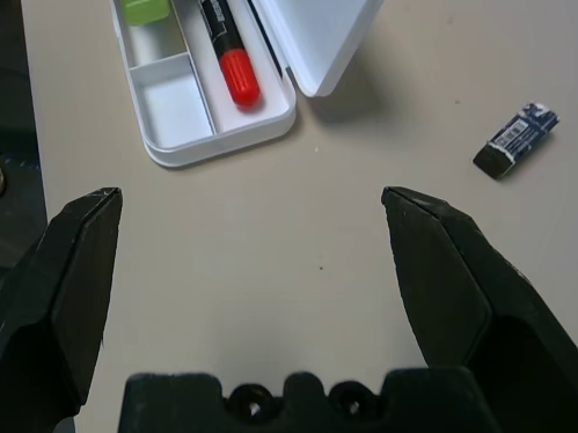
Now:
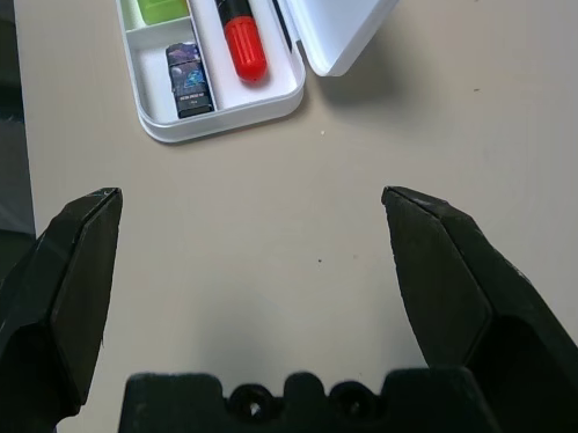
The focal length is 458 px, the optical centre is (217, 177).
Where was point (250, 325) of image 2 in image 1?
[259, 333]
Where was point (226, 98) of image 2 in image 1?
[224, 123]
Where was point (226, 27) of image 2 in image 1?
[221, 59]
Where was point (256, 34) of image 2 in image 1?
[248, 63]
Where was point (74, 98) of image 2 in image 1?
[84, 132]
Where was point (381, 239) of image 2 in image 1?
[378, 243]
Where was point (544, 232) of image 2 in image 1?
[534, 227]
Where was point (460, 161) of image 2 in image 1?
[447, 167]
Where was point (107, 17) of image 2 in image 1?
[111, 58]
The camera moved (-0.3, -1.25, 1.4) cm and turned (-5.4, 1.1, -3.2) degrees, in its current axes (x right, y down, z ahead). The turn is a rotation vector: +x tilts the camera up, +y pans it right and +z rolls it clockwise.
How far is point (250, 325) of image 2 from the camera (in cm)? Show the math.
Same point in image 1: (259, 333)
Lens distortion: small
Without the rotation = (259, 333) rotated by (5.4, -1.1, 3.2) degrees = (242, 288)
Shift in y = 288 - 325 = -37 px
Pixels from centre = 288 - 177 = 111 px
Depth = (focal length · move down - pixels from centre · move ahead) / shift = (458 · (-1.25) - 111 · 1.4) / (-37) = (-572.5 - 155.4) / (-37) = -727.9 / (-37) = 19.7 cm
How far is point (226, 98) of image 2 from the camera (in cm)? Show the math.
Same point in image 1: (224, 123)
Lens distortion: small
Without the rotation = (224, 123) rotated by (5.4, -1.1, 3.2) degrees = (220, 79)
Shift in y = 79 - 98 = -19 px
Pixels from centre = 79 - 177 = -98 px
Depth = (focal length · move down - pixels from centre · move ahead) / shift = (458 · (-1.25) - (-98) · 1.4) / (-19) = (-572.5 - (-137.2)) / (-19) = -435.3 / (-19) = 22.9 cm
